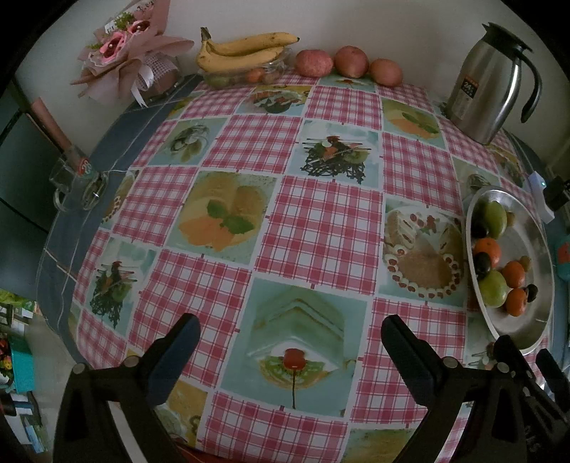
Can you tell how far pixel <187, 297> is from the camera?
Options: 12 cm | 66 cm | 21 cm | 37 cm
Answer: 21 cm
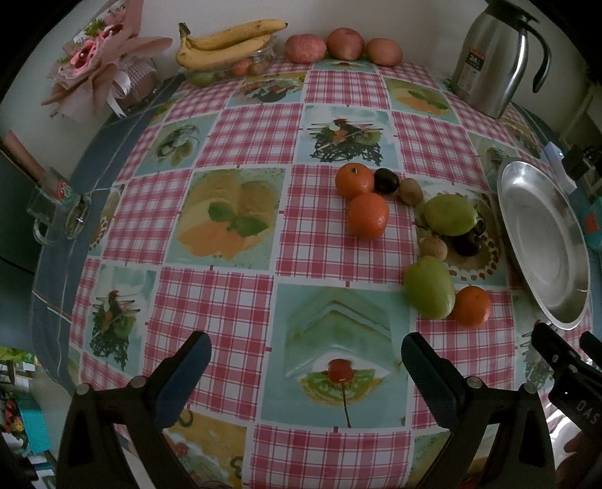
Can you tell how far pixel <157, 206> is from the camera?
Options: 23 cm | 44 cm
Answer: 23 cm
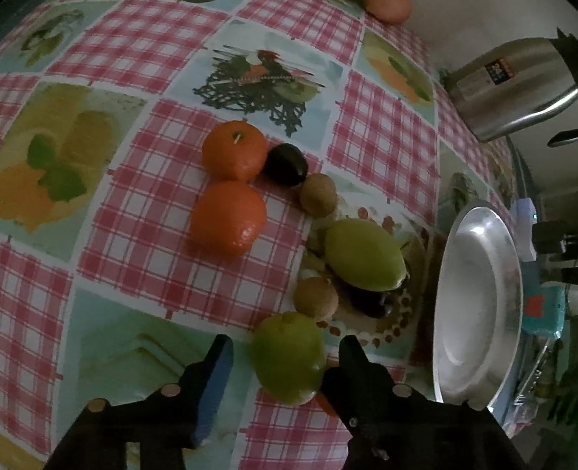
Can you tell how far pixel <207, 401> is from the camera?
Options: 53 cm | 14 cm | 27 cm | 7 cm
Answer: 7 cm
